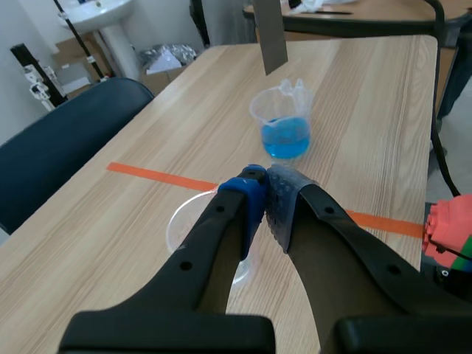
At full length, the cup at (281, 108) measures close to 12.6 centimetres.
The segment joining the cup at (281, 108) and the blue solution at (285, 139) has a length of 8.1 centimetres.
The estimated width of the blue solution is 7.2 centimetres.
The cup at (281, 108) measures 8.1 centimetres across.
